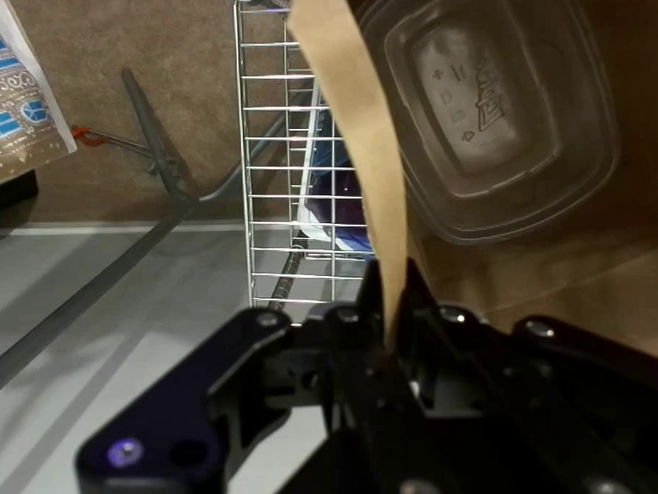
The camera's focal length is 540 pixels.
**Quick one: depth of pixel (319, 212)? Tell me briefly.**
Looking through the camera, pixel (319, 212) is about 0.75 m away.

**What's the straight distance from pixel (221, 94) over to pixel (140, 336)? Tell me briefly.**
Between pixel (221, 94) and pixel (140, 336), the distance is 0.82 m.

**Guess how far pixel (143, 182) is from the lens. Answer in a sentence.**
The distance from the camera to pixel (143, 182) comes out to 1.61 m.

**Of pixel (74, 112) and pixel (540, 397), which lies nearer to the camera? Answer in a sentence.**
Pixel (74, 112) and pixel (540, 397) differ in depth, and the closer of them is pixel (540, 397).

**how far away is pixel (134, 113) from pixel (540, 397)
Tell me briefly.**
The straight-line distance between pixel (540, 397) and pixel (134, 113) is 1.63 m.

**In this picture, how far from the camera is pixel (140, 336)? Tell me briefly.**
The camera is separated from pixel (140, 336) by 0.95 m.

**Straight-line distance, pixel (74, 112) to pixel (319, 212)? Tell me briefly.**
The distance of pixel (74, 112) from pixel (319, 212) is about 1.15 m.

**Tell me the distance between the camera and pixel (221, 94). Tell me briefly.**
Pixel (221, 94) has a depth from the camera of 1.51 m.

